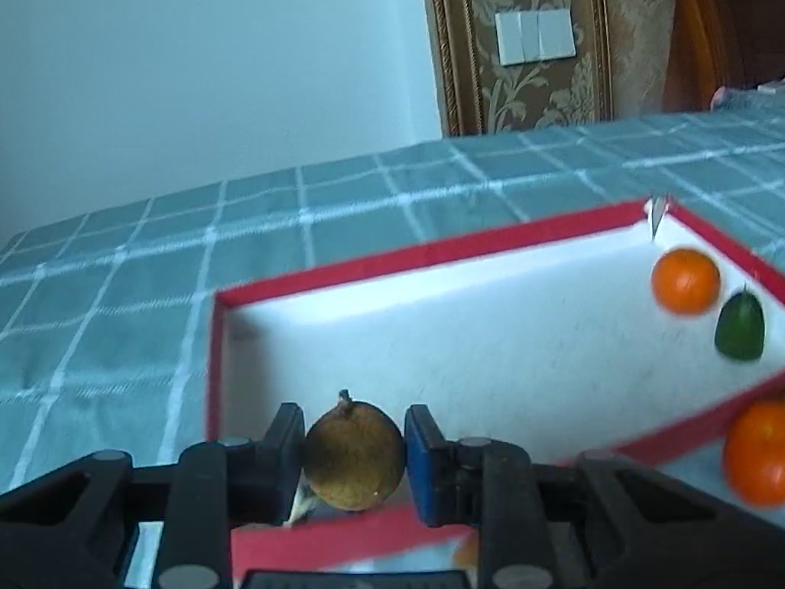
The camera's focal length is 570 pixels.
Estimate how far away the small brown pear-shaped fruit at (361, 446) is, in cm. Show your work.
True span ≈ 2.8 cm
Edges: (320, 497), (387, 416)
Apparent span = √((387 - 320)² + (497 - 416)²) = 105 px
Depth = focal length · true span / apparent span = 570 · 2.8 / 105 = 15.2 cm
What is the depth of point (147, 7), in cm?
72.9
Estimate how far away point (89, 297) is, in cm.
44.7
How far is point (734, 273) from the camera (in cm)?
30.7
